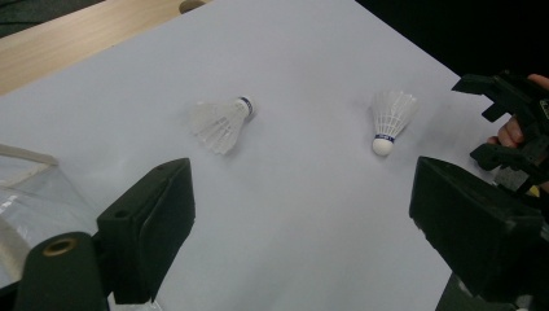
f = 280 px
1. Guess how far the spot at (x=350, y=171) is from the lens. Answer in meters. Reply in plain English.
The estimated depth of the spot at (x=350, y=171) from the camera is 0.359 m.
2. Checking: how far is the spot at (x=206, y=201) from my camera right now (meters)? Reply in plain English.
In camera coordinates, the spot at (x=206, y=201) has a depth of 0.304 m.
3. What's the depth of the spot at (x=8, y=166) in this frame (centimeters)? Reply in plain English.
The spot at (x=8, y=166) lies at roughly 27.5 cm from the camera.
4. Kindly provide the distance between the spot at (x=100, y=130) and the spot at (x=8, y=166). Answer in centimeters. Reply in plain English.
A string stretched from the spot at (x=100, y=130) to the spot at (x=8, y=166) would measure 8.6 cm.
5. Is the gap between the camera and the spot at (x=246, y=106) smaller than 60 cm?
yes
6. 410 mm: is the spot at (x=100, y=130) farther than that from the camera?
no
